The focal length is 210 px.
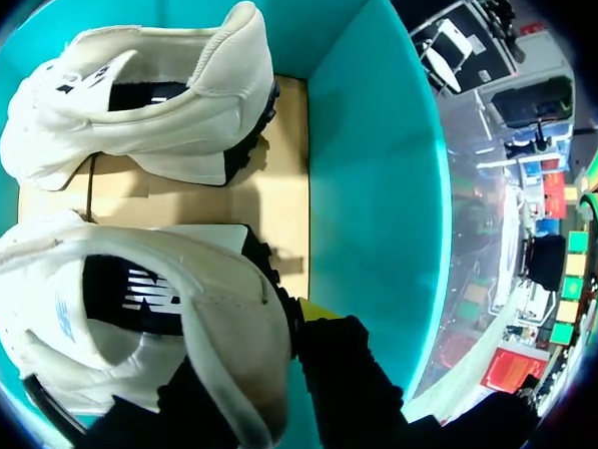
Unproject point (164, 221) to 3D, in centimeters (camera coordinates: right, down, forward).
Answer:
(-11.0, -0.2, 15.0)

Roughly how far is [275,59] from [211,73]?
13.7 centimetres

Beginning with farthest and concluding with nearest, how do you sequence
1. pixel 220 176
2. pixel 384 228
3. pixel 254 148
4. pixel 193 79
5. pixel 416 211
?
pixel 254 148 > pixel 220 176 > pixel 384 228 > pixel 416 211 > pixel 193 79

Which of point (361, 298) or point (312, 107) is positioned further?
point (312, 107)

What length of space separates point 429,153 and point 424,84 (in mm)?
37

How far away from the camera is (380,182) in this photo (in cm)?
11.0

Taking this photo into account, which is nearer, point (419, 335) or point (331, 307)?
point (419, 335)

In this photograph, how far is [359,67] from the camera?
11.3cm

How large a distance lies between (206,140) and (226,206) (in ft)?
0.24

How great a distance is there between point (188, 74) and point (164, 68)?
0.068 feet

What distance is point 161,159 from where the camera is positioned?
0.12 m

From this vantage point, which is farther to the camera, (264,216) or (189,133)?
(264,216)

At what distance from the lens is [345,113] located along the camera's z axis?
137mm

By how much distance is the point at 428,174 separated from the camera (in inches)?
3.14

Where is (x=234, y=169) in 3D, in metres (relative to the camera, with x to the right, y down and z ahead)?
(-0.051, -0.043, 0.160)

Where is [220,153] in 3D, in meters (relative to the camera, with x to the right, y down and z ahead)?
(-0.051, -0.047, 0.128)

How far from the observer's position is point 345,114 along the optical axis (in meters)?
0.14

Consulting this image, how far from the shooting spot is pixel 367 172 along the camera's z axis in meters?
0.12

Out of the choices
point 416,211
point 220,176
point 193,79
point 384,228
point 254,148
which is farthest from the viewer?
point 254,148

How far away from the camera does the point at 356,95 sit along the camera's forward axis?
0.400 ft

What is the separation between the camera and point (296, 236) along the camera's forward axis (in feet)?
0.63

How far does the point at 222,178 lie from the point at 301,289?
0.396 feet

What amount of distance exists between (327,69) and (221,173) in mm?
131
